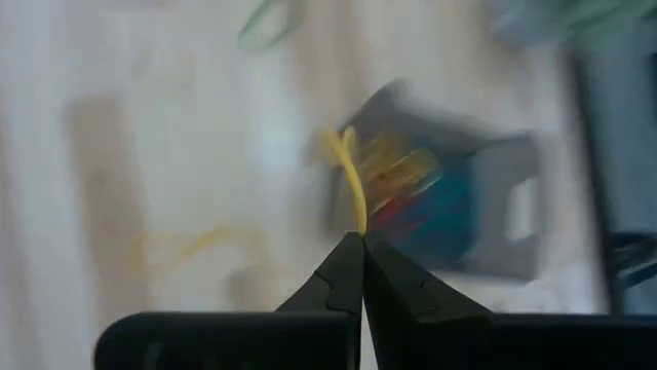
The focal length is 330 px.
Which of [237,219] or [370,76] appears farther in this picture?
[370,76]

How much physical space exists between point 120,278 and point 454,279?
322mm

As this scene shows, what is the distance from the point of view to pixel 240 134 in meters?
0.294

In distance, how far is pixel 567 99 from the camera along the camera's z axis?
46.8cm

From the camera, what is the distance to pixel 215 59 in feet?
0.940

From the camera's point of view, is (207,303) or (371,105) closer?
(207,303)

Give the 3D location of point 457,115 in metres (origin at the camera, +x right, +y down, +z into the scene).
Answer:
(0.150, -0.085, 0.392)

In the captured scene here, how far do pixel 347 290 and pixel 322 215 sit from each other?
253 millimetres

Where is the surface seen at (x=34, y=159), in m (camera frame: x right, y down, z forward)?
(-0.210, -0.020, 0.235)

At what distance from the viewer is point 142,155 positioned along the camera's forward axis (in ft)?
0.862

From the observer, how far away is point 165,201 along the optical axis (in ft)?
0.880

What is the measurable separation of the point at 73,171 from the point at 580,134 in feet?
1.928

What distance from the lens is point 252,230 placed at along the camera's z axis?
294 mm

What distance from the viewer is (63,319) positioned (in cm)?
23.9

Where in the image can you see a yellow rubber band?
(356, 187)

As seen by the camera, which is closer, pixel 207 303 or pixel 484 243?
pixel 207 303

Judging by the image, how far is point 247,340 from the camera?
0.119ft

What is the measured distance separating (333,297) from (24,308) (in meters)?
0.279
